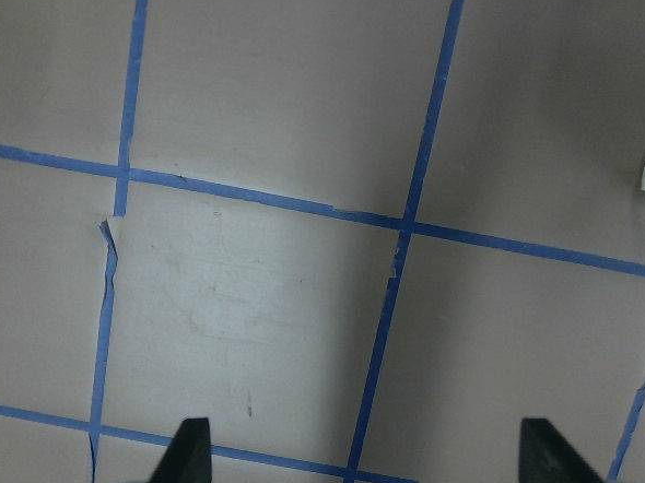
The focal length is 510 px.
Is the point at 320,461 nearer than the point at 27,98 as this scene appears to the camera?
No

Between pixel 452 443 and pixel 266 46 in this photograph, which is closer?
pixel 266 46

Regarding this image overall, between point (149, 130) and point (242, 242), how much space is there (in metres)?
0.12

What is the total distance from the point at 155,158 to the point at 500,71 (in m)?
0.29

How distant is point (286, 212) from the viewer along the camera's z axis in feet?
1.39

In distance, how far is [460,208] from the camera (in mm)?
423

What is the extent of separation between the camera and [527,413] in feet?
1.50

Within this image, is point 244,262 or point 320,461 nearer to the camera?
point 244,262

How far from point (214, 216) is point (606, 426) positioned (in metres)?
0.40

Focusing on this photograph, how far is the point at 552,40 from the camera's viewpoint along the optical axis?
39.8 cm

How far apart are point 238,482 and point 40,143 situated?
1.136 feet

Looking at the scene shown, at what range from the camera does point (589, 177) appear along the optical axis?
0.42m

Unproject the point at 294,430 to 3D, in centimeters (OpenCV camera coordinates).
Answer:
(-2.5, 17.2, 46.1)

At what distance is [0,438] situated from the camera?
465 mm

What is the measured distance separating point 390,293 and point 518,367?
13.4 cm

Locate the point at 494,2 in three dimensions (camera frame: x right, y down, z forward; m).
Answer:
(0.133, -0.184, 0.394)

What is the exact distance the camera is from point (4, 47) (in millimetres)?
403

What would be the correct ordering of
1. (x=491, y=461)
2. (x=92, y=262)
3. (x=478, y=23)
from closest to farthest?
(x=478, y=23) < (x=92, y=262) < (x=491, y=461)

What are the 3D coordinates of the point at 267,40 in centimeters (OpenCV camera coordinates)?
(-4.3, -15.7, 40.0)

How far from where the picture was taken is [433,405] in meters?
0.46

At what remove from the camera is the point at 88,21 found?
0.40 meters

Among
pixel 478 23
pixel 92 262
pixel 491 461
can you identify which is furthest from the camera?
pixel 491 461

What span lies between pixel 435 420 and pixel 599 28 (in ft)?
1.16
